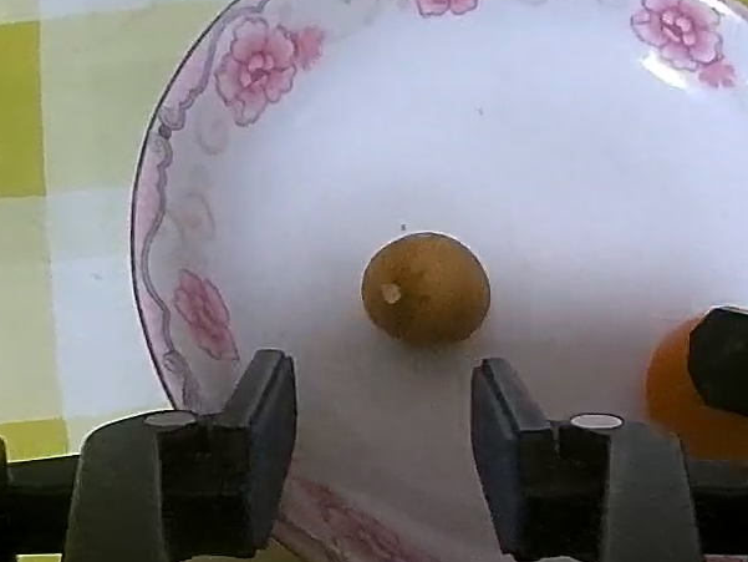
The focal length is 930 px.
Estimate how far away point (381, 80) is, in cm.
23.3
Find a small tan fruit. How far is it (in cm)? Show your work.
Pixel: (422, 288)
Edge pixels: (362, 289), (489, 289)
Apparent size = 489 - 362 = 127 px
True size ≈ 2.7 cm
Depth = focal length · true size / apparent size = 930 · 2.7 / 127 = 19.8 cm
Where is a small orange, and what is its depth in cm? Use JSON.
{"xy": [712, 434], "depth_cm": 17.6}
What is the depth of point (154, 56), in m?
0.24
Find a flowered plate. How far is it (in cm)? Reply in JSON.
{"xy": [546, 96], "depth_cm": 24.2}
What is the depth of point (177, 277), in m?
0.18
